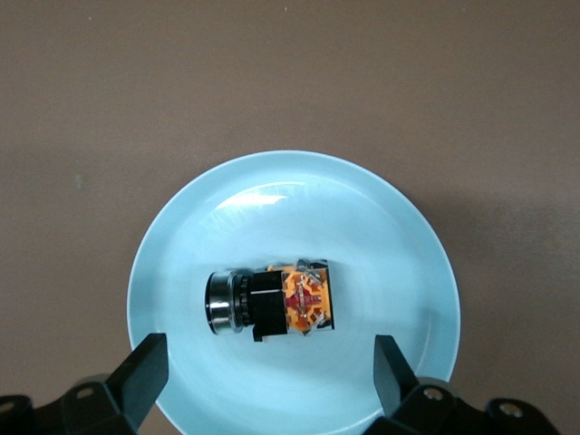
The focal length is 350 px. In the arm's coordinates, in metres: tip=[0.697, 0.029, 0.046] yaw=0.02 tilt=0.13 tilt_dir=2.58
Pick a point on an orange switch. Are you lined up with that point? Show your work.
Orange switch: at (272, 304)
Where the gripper would land: (277, 339)
Offset right in the image: about -0.002 m
Offset up in the image: about 0.019 m
Image right, in the arm's axes = (cos(yaw), sin(yaw)) = (cos(0.02), sin(0.02)) = (1.000, 0.020)
Image up, in the arm's axes = (-sin(yaw), cos(yaw)) = (-0.020, 1.000)
Move = offset right * image right + offset up * image up = -0.002 * (1.000, 0.020) + 0.019 * (-0.020, 1.000) = (-0.002, 0.019) m
Target = tip + move = (0.697, 0.029) + (-0.002, 0.019) = (0.695, 0.048) m
Length of the move = sqrt((-0.002)^2 + 0.019^2) = 0.019 m
Lined up (within 0.02 m)? 0.019 < 0.02, so yes
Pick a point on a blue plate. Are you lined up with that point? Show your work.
Blue plate: at (408, 245)
Where the gripper would land: (277, 339)
Offset right in the image: about 0.071 m
Offset up in the image: about 0.048 m
Image right, in the arm's axes = (cos(yaw), sin(yaw)) = (cos(0.02), sin(0.02)) = (1.000, 0.020)
Image up, in the arm's axes = (-sin(yaw), cos(yaw)) = (-0.020, 1.000)
Move = offset right * image right + offset up * image up = 0.071 * (1.000, 0.020) + 0.048 * (-0.020, 1.000) = (0.070, 0.049) m
Target = tip + move = (0.697, 0.029) + (0.070, 0.049) = (0.767, 0.078) m
Length of the move = sqrt(0.070^2 + 0.049^2) = 0.085 m
Lined up (within 0.02 m)? 0.085 >= 0.02, so no
